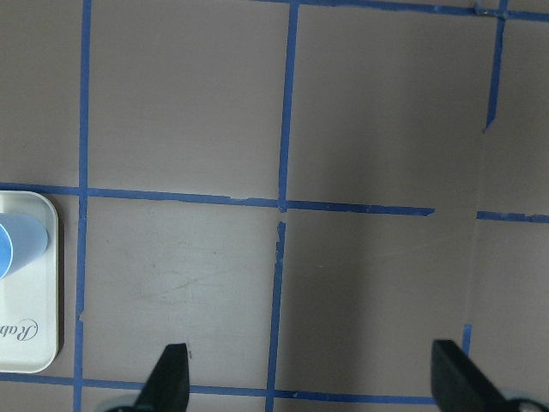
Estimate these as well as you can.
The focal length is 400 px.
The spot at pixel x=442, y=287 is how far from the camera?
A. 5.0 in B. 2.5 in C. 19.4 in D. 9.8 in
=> C
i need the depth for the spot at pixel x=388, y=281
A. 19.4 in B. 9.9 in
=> A
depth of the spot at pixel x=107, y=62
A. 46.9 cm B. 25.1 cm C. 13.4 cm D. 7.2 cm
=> A
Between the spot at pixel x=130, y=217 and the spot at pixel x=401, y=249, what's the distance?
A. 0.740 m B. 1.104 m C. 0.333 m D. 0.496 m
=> C
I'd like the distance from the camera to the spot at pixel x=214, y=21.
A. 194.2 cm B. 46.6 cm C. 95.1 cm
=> B
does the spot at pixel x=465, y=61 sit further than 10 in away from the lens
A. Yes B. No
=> A
